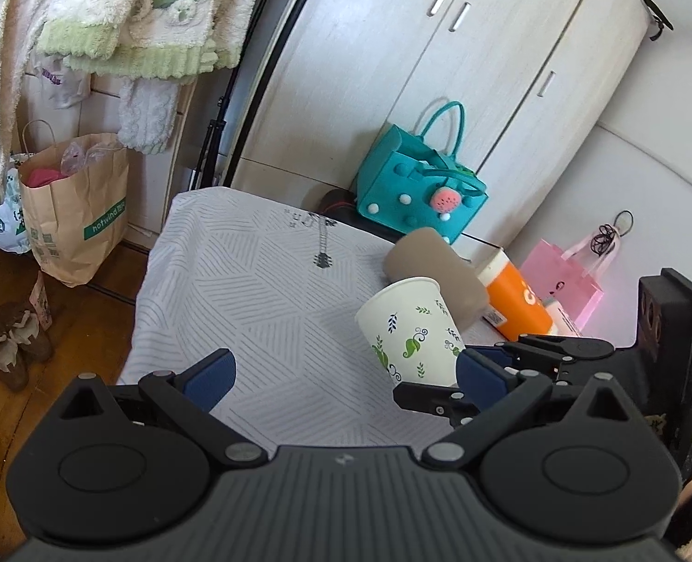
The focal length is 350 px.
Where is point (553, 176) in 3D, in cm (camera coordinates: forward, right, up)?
(104.5, 75.1, 37.2)

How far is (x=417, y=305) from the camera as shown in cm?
22.9

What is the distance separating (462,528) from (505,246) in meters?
1.364

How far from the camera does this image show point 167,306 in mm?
213

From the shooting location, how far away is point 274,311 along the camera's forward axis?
0.912 ft

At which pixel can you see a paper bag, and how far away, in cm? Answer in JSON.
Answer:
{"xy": [77, 208], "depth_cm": 60.9}

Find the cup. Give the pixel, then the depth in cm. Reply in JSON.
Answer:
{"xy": [410, 331], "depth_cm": 22.4}

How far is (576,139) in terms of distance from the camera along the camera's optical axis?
3.101 feet

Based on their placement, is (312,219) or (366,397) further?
(312,219)

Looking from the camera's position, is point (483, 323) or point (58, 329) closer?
point (483, 323)

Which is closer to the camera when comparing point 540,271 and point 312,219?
point 312,219

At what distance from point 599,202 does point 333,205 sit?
0.885 meters

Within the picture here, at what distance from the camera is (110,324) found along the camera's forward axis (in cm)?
85.2

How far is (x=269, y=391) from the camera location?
22.4 cm

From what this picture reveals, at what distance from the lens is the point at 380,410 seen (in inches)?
10.01

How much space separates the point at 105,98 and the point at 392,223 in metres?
0.936

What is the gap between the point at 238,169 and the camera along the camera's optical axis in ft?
2.830

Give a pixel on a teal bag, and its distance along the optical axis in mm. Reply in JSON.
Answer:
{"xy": [419, 187], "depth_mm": 766}

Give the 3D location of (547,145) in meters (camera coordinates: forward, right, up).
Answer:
(0.949, 0.677, 0.450)

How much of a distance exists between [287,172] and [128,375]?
81.8 cm
